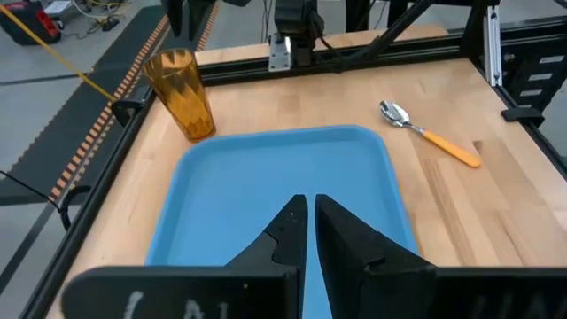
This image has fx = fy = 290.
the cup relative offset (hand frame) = left 7.2 inches, up 0.7 inches, forward 15.4 inches
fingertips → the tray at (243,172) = 16.1 inches
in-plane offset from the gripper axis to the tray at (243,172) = left 3.4 inches, down 5.3 inches
